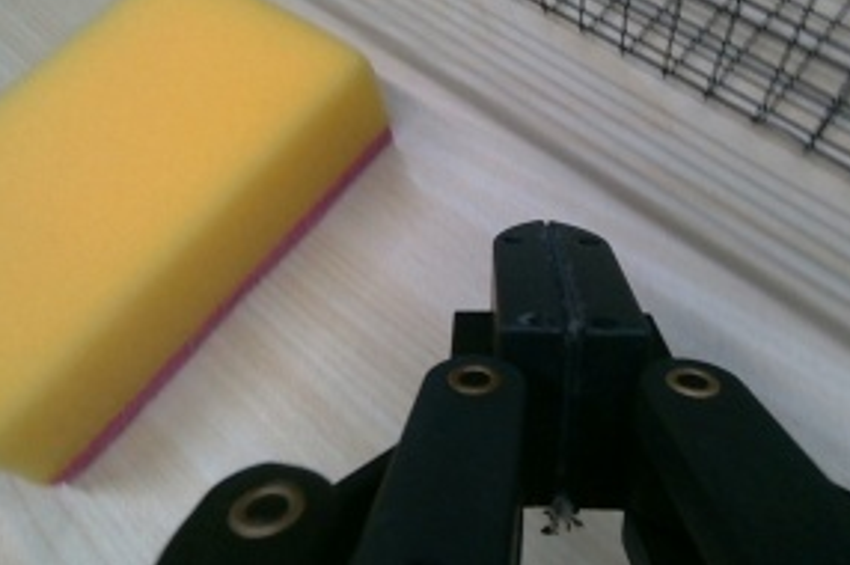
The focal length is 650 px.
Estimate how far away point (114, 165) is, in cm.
13.9
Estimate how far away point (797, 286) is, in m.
0.142
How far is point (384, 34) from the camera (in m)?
0.189
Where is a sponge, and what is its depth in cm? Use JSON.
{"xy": [63, 245], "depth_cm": 13.2}
